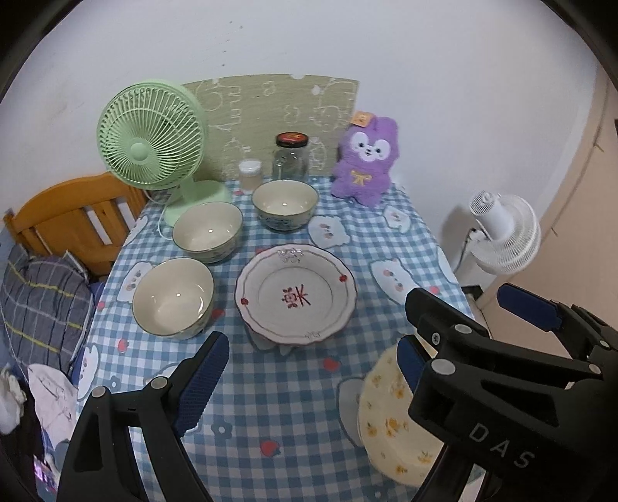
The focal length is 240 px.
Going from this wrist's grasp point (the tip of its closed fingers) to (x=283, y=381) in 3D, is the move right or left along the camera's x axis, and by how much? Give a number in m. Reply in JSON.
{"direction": "left", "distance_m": 0.036}

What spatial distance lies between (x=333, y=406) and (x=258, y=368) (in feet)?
0.359

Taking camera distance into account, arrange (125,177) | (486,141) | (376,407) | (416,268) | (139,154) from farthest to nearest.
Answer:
(486,141)
(416,268)
(125,177)
(139,154)
(376,407)

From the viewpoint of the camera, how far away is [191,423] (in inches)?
2.64

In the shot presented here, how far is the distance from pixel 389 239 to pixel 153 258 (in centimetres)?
47.6

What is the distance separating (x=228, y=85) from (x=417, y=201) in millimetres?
643

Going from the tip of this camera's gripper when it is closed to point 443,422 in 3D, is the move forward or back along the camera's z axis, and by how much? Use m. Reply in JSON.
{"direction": "back", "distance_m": 0.079}

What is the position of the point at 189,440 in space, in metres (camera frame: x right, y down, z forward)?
(-0.156, 0.218, 0.215)

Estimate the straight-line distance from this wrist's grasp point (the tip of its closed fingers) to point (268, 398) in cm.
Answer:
19.6

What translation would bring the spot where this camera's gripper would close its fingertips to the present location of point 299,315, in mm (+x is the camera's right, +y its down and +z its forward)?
(-18, 32, 212)

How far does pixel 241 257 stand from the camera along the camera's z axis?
0.412 m

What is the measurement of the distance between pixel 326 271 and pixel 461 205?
2.195 ft

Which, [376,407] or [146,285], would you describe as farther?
[146,285]

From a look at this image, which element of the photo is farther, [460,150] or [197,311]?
[460,150]

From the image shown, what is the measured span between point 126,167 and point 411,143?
2.148 ft

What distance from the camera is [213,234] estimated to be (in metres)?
0.405

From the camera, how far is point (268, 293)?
1.184 feet

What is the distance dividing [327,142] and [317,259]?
331mm

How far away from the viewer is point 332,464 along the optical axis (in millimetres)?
217

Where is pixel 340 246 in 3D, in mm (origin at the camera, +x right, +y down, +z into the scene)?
(54, -44, 441)

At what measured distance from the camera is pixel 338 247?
1.440 ft

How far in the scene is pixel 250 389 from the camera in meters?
0.273

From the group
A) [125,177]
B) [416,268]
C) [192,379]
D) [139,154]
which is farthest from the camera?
[416,268]

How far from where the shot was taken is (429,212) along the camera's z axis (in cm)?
73.9

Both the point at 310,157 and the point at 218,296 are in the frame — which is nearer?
the point at 218,296

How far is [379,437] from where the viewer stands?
0.680ft

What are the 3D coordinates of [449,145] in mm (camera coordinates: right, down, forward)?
(398, -362, 536)
